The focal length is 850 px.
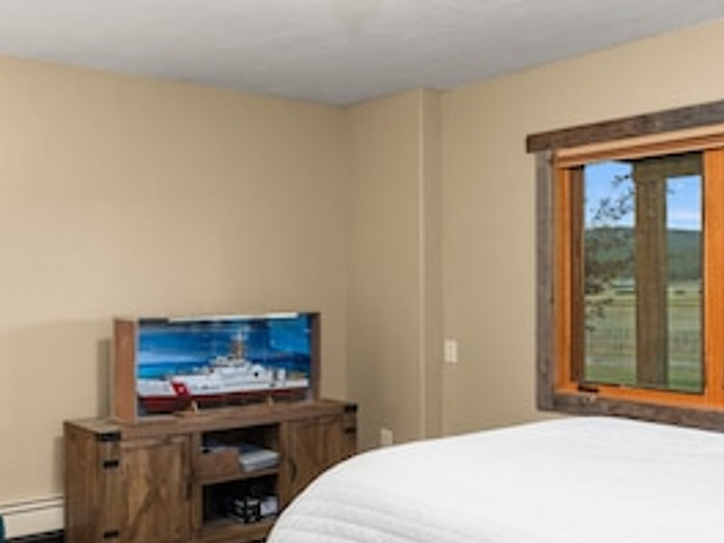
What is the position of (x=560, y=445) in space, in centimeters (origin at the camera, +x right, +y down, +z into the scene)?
(69, 63, 323)

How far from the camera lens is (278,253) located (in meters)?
5.13

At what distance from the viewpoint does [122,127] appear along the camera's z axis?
14.5 ft

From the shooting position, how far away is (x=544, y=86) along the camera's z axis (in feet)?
15.1

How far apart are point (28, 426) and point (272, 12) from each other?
7.58 feet

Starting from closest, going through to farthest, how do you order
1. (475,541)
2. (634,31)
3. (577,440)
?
(475,541) → (577,440) → (634,31)

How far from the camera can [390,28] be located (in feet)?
12.6

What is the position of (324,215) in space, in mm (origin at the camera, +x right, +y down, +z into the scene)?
(-255, -351, 5368)

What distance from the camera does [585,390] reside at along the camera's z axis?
178 inches

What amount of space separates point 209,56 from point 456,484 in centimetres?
252

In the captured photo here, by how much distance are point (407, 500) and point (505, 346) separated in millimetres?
2319

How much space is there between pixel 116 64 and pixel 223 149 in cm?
88

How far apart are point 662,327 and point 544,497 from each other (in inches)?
83.5

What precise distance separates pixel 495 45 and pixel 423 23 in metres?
0.53

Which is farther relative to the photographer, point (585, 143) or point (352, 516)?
point (585, 143)

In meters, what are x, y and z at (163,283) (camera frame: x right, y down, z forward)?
(-1.11, 0.07, 4.59)

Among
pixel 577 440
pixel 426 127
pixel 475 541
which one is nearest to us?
pixel 475 541

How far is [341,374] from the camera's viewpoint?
542 centimetres

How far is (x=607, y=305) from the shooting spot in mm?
4569

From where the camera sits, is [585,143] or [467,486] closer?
[467,486]

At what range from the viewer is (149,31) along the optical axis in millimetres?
3710

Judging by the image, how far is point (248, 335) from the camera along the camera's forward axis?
452cm

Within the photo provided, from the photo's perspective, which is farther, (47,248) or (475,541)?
(47,248)
